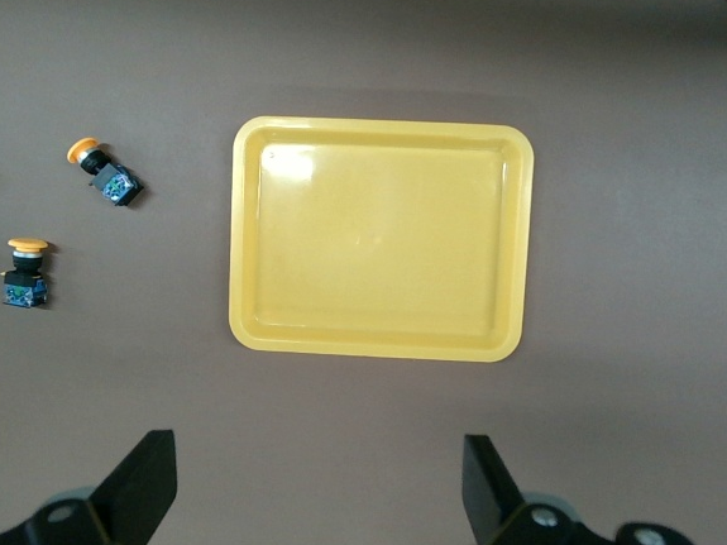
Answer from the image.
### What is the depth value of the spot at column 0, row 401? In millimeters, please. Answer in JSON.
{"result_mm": 606}

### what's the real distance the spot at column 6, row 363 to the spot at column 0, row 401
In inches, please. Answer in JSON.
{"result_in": 2.0}

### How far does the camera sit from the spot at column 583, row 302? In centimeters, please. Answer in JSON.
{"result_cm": 57.7}

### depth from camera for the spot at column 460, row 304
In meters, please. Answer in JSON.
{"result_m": 0.581}

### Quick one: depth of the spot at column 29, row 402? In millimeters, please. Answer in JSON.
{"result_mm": 605}

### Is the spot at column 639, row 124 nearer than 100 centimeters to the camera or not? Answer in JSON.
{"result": true}

